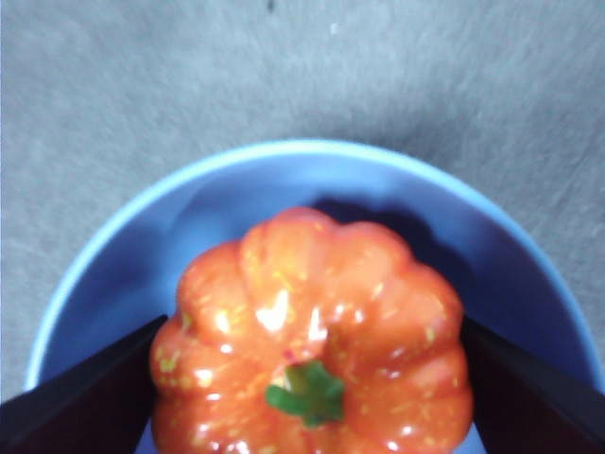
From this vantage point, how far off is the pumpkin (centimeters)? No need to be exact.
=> About 9cm.
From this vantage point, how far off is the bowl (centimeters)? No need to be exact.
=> About 11cm.
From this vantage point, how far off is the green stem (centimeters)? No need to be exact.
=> About 9cm.
